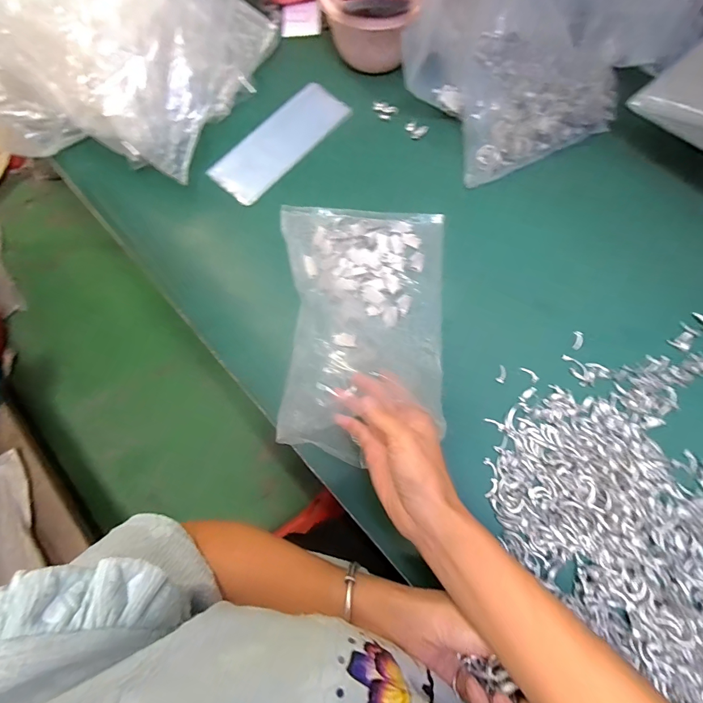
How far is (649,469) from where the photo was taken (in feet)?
1.220

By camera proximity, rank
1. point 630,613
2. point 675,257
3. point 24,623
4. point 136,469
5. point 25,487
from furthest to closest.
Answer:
point 136,469 → point 25,487 → point 675,257 → point 630,613 → point 24,623

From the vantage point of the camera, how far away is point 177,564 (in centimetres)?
28.3

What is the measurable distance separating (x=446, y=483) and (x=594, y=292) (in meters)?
0.307

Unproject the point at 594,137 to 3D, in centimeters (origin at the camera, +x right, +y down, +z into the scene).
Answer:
(32.1, -28.2, 49.8)

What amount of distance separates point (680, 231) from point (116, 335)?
1316 mm

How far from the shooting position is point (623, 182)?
46.4 cm

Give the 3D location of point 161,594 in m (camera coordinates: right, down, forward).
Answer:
(-0.112, 0.143, 0.222)

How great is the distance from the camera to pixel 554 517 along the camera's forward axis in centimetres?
36.1

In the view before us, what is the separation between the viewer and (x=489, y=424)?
1.290 ft

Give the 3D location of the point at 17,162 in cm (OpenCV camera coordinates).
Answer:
(-113.7, -64.4, 128.5)

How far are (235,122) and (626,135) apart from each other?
528 millimetres

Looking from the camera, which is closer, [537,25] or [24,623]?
[24,623]

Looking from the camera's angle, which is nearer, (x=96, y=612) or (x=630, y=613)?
(x=96, y=612)

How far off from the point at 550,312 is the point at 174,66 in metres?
0.511

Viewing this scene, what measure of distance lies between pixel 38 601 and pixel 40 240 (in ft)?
4.742

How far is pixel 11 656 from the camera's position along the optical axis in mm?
163

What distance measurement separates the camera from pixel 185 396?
113.2cm

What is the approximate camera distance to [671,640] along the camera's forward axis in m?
0.322

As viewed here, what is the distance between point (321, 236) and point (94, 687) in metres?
0.410

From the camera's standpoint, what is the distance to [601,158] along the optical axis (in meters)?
0.483

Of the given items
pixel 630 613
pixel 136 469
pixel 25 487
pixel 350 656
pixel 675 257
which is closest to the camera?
pixel 350 656
